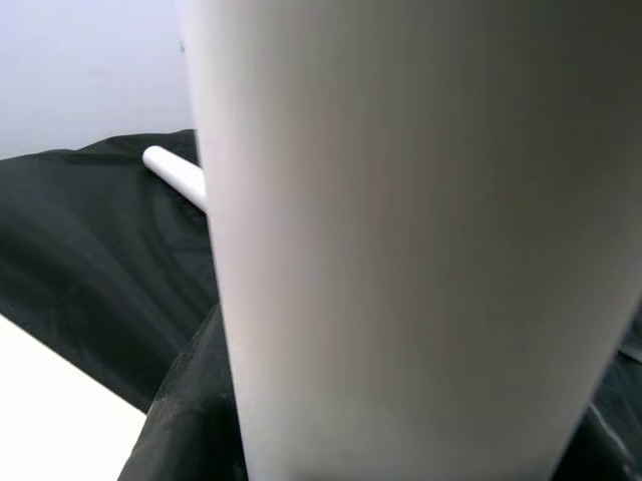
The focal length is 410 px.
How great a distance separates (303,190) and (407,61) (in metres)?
0.016

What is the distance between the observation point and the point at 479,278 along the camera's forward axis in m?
0.043

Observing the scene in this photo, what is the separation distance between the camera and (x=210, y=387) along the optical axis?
2.39 inches

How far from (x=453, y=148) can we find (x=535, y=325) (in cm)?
2.4

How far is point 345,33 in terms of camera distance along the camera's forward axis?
0.120 ft

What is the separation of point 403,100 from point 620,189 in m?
0.024

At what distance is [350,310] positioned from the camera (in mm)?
46

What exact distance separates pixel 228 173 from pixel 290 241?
1.2 cm

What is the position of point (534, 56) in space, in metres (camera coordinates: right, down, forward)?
(0.019, -0.016, 0.036)

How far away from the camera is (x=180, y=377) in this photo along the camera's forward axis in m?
0.065

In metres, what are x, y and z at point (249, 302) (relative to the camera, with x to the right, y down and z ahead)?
(-0.010, 0.009, 0.054)

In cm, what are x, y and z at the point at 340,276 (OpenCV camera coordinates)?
(0.2, 0.4, 4.5)

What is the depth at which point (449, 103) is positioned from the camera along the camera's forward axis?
1.44 inches

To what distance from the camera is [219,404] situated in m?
0.060

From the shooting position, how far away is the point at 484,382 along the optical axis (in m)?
0.051

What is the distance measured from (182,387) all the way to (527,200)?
54 mm

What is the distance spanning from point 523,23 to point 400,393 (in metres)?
0.043

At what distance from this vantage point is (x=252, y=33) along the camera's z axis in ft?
0.130
